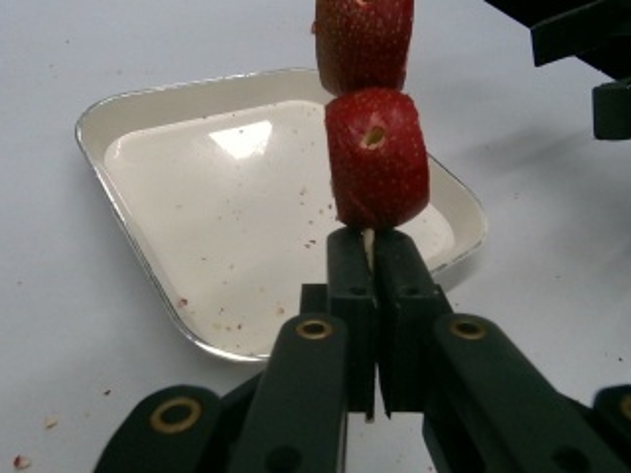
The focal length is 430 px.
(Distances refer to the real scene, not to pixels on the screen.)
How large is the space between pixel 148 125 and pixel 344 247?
6.31 inches

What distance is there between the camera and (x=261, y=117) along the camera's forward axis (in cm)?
24.0

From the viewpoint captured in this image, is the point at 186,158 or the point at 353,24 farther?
the point at 186,158

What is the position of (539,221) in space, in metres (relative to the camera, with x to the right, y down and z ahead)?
(0.126, -0.008, 0.238)

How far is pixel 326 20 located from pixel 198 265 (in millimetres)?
107

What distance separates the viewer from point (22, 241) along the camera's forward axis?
162 mm

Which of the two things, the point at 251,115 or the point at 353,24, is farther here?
the point at 251,115

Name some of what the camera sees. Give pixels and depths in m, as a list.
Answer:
- white tray [148,178]: 0.193 m

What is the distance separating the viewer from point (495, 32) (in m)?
0.431

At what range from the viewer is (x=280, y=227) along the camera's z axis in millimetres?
189

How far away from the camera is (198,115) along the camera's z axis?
8.94 inches

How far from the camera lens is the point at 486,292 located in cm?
19.4

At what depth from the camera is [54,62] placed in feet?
0.781

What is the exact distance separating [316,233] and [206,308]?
6.0cm

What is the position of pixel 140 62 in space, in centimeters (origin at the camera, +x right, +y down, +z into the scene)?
(-10.4, -10.4, 25.6)

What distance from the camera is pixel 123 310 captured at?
0.500ft

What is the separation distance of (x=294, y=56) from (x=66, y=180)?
18.1cm

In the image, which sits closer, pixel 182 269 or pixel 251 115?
pixel 182 269
